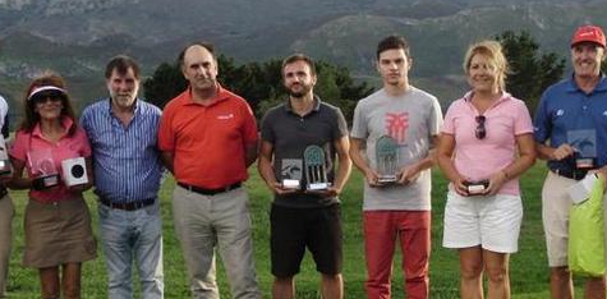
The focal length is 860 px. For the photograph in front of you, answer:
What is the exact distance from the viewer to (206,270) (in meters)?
6.79

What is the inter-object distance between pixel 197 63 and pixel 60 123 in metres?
1.15

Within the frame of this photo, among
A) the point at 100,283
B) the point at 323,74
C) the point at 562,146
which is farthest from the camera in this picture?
the point at 323,74

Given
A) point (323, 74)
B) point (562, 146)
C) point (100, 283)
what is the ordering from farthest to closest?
point (323, 74)
point (100, 283)
point (562, 146)

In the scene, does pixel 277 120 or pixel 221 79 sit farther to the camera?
pixel 221 79

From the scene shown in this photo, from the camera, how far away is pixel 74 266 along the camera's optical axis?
21.9 feet

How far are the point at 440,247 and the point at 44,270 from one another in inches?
312

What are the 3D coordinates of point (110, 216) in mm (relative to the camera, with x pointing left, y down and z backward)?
(1510, 523, -6844)

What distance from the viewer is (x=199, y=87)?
659cm

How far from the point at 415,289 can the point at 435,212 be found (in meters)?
9.78

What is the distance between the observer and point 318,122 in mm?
6767

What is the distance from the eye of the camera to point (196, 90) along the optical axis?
6643 mm

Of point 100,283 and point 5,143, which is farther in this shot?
point 100,283

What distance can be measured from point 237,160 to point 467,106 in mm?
1809

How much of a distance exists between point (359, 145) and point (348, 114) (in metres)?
44.7

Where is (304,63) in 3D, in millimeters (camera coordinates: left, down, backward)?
(-10, -676, -6730)

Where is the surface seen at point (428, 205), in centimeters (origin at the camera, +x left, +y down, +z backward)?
(-100, 44, -683)

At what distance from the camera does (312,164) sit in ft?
21.8

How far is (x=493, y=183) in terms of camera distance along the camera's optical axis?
20.3 feet

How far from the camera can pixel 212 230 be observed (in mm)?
6808

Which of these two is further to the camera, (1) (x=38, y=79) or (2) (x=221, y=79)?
(2) (x=221, y=79)

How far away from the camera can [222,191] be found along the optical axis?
6.69 m

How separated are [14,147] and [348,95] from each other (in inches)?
2063
